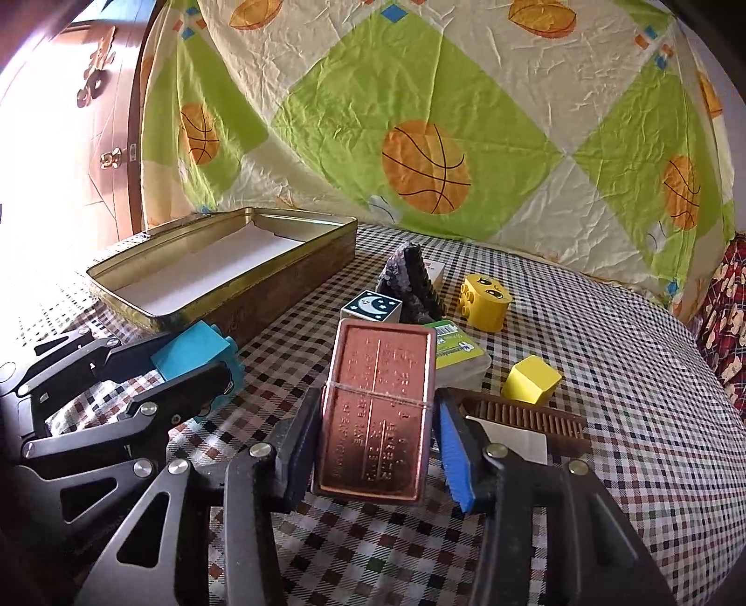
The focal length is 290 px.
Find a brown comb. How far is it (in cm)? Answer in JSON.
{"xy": [563, 430], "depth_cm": 13.3}
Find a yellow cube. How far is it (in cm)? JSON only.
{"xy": [532, 382], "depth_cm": 15.5}
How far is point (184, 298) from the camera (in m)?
0.232
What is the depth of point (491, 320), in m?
0.240
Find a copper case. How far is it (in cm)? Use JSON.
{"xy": [374, 453], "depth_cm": 9.5}
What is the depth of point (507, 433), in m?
0.125
